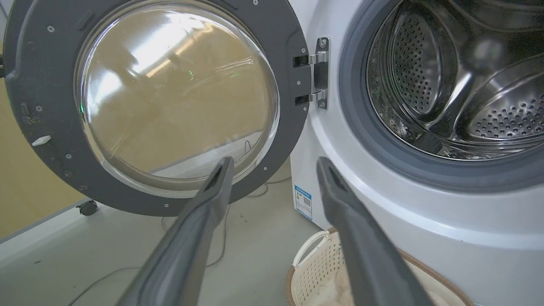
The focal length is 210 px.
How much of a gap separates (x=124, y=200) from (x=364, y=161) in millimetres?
470

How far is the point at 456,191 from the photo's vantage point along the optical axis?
1.056 ft

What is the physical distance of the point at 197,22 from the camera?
0.29 metres

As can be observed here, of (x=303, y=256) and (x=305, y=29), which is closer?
(x=305, y=29)

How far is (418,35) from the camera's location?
57.0 centimetres

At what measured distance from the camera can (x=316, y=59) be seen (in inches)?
15.65

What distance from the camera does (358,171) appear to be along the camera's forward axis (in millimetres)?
455

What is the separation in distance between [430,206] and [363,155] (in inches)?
5.75

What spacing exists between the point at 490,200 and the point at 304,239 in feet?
1.54

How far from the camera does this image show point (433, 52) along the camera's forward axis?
55.9 cm

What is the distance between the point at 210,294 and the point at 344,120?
0.55 metres

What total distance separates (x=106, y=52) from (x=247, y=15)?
8.09 inches

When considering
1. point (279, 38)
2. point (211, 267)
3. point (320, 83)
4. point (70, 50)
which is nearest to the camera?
point (70, 50)

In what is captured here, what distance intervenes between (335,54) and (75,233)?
41.59 inches

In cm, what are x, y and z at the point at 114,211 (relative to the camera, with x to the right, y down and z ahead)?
(-64.8, 24.1, 84.2)

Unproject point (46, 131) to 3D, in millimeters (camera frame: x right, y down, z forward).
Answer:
(-325, -32, 286)

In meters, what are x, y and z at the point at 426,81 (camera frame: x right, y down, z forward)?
(0.458, -0.211, 0.600)

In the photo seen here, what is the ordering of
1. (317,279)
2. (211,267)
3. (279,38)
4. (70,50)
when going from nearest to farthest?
(70,50)
(279,38)
(317,279)
(211,267)

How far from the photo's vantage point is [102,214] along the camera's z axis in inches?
32.70

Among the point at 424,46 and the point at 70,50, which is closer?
the point at 70,50

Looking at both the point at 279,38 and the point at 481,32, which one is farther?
the point at 481,32

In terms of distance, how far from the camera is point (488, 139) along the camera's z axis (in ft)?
1.75

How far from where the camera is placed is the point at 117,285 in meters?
0.57
